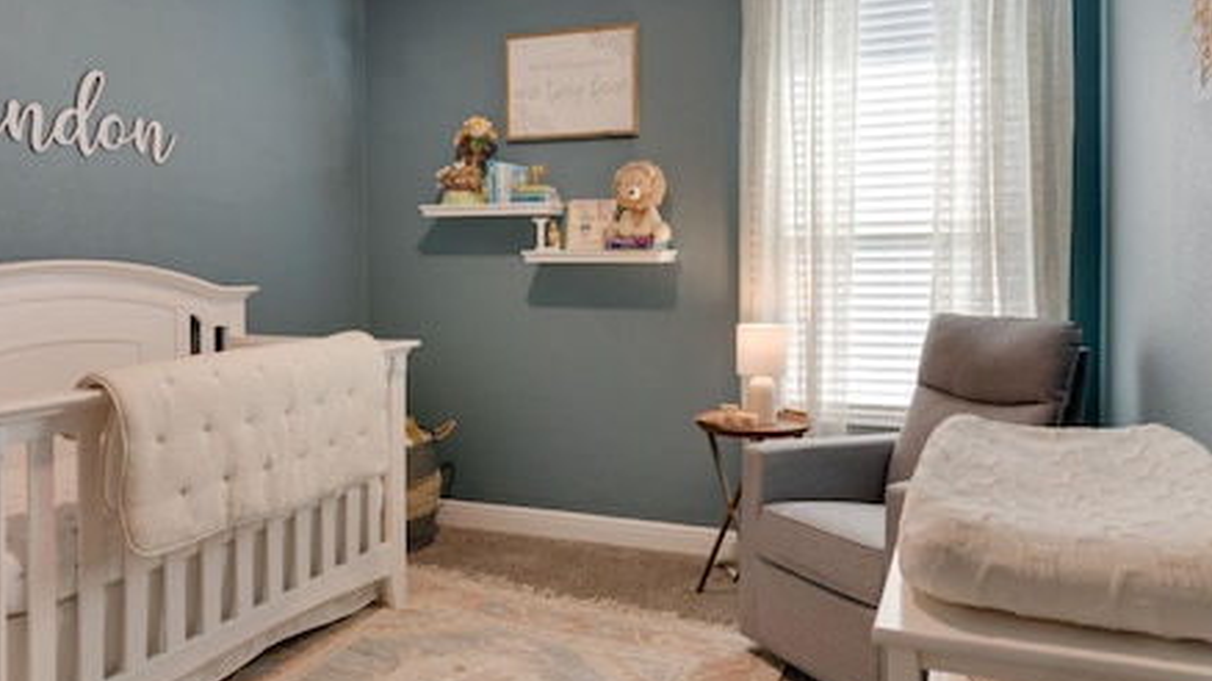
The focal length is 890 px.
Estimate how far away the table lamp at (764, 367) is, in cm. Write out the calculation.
Opposite edges: (760, 322), (760, 425)
Actual span ≈ 34.2 cm
Span in the image = 425 - 322 = 103 px
Depth = focal length * actual span / span in the image = 890 * 34.2 / 103 = 295.5 cm
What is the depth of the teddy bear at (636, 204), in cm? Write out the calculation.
Opposite edges: (640, 159), (640, 249)
Actual span ≈ 33.7 cm
Span in the image = 249 - 159 = 90 px
Depth = focal length * actual span / span in the image = 890 * 33.7 / 90 = 333.3 cm
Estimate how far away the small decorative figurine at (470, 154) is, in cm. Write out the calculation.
Opposite edges: (477, 115), (456, 203)
Actual span ≈ 36.5 cm
Span in the image = sqrt((477 - 456)^2 + (203 - 115)^2) = 90 px
Depth = focal length * actual span / span in the image = 890 * 36.5 / 90 = 360.9 cm
